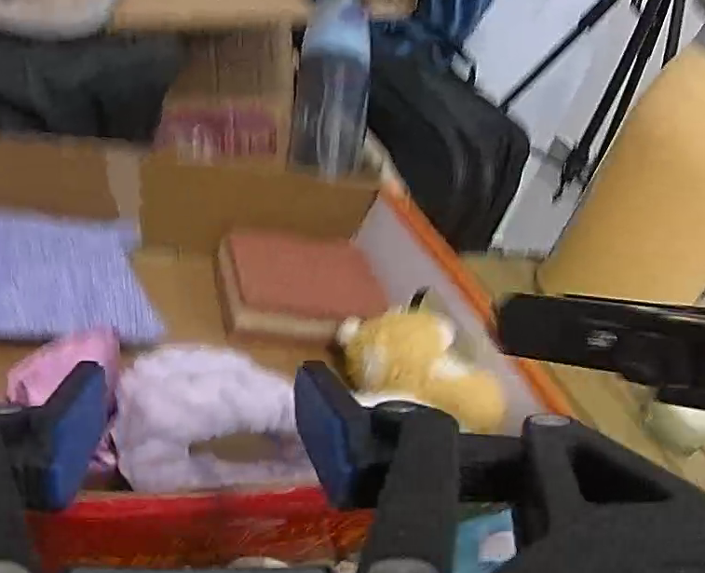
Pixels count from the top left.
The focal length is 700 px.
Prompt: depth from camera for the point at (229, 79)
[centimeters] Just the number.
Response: 58.9

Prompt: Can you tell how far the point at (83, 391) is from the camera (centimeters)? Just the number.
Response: 11.8

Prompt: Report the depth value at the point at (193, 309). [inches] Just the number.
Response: 15.6

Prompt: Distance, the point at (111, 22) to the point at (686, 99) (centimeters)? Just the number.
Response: 43.6

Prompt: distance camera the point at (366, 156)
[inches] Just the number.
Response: 24.8

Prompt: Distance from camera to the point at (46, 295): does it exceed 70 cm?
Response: no

